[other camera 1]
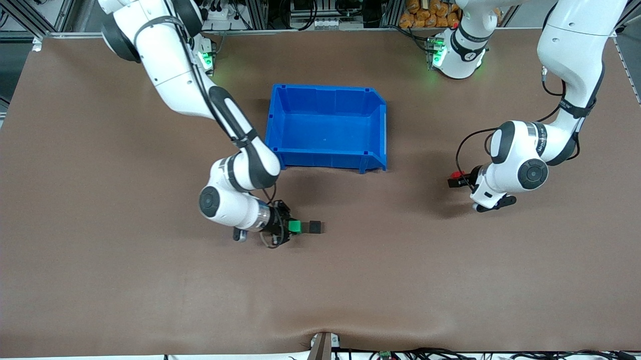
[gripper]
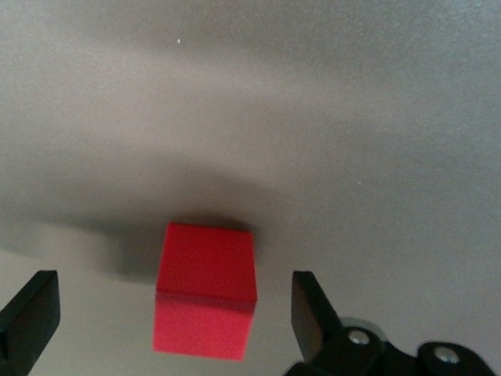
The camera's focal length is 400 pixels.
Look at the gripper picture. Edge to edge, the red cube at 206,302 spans 0.032 meters.
